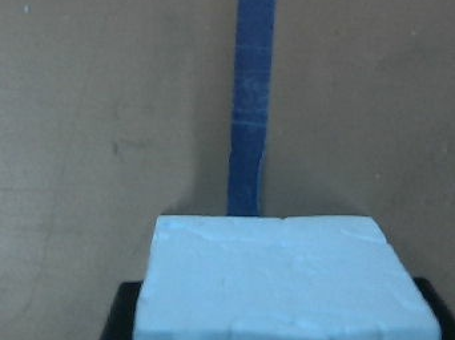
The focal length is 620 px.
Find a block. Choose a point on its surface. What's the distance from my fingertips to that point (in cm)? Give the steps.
Where the fingertips would meet: pixel (271, 310), depth: about 16.0 cm
Block: pixel (266, 312), depth: about 12.2 cm
Ahead = object depth - fingertip depth = 12.2 - 16.0 = -3.8 cm
Right of the fingertips: about -0.4 cm
Down from the fingertips: about -1.3 cm
Distance = sqrt(ahead^2 + right^2 + down^2) = sqrt((-3.8)^2 + (-0.4)^2 + (-1.3)^2) = 4.0 cm
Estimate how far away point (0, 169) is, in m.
0.169
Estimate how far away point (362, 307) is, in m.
0.126
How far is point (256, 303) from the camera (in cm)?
12.5
